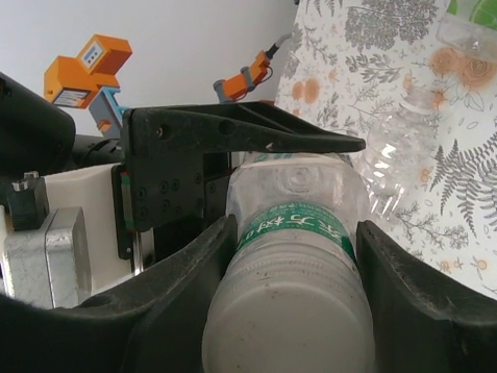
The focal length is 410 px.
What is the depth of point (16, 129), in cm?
21.2
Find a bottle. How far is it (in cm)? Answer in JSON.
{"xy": [289, 338], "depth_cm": 8.6}
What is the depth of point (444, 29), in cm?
35.7
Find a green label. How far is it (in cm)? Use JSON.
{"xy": [309, 217], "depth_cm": 12.6}
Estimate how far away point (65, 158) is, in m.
0.24
